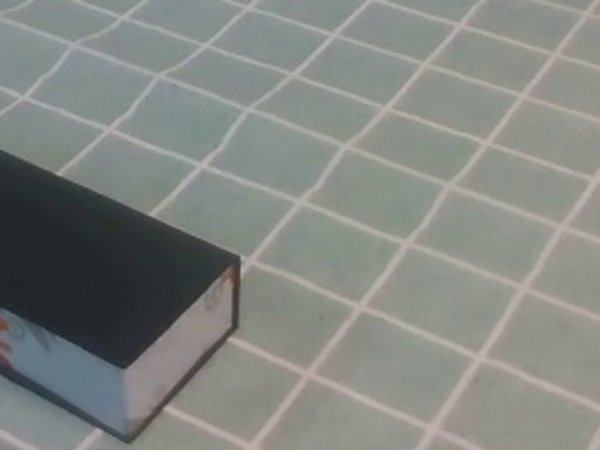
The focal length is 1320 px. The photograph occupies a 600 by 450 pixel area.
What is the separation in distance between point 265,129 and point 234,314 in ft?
0.422

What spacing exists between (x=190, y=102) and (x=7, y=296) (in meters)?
0.183

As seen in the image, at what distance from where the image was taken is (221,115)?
600 millimetres

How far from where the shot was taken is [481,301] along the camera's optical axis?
0.516 m

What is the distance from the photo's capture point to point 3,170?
50.2 centimetres

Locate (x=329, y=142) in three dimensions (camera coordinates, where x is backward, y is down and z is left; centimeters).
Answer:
(-58.8, -3.7, -1.3)

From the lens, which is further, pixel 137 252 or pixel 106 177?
pixel 106 177

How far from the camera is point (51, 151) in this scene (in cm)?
57.3

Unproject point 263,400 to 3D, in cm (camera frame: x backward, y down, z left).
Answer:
(-47.1, 6.2, 1.3)

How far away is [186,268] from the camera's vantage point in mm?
465

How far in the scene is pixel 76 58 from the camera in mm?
629

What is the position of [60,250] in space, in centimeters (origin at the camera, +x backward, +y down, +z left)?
(-46.9, 0.9, 8.5)

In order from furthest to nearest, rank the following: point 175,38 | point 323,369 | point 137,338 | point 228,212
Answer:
point 175,38 → point 228,212 → point 323,369 → point 137,338

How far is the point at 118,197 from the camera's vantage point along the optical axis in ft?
1.810

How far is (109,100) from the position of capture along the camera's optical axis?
0.605 metres

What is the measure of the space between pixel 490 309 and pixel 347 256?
6.0 centimetres

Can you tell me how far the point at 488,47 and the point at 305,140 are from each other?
4.76 inches

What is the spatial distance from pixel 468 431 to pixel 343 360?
52 millimetres

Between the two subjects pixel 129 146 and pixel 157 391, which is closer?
pixel 157 391

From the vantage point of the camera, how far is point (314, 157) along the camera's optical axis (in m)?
0.579

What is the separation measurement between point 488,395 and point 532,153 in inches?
5.86

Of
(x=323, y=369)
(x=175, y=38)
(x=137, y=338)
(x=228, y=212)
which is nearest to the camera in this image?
(x=137, y=338)

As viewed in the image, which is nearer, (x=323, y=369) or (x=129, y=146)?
(x=323, y=369)
